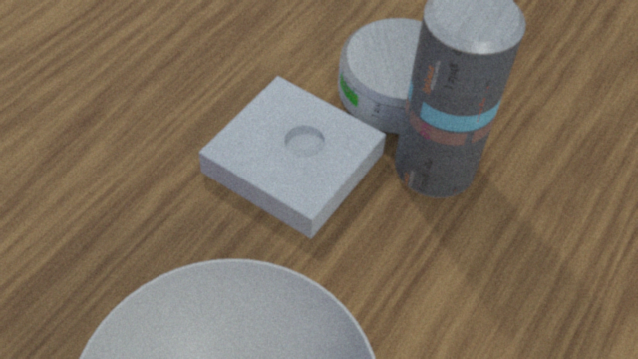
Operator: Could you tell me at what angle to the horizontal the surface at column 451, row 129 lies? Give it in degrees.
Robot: 90
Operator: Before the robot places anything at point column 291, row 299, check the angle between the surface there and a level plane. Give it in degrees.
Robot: 67
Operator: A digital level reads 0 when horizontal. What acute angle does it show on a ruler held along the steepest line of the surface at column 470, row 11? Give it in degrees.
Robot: 0
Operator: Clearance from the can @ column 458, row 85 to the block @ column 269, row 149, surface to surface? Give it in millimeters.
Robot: 9
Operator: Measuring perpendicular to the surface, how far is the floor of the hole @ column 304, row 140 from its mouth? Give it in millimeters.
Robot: 5
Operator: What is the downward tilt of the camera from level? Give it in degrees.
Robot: 53
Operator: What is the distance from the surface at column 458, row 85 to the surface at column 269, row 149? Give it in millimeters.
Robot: 134
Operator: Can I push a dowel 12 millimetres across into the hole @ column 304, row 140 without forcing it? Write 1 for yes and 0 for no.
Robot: 1
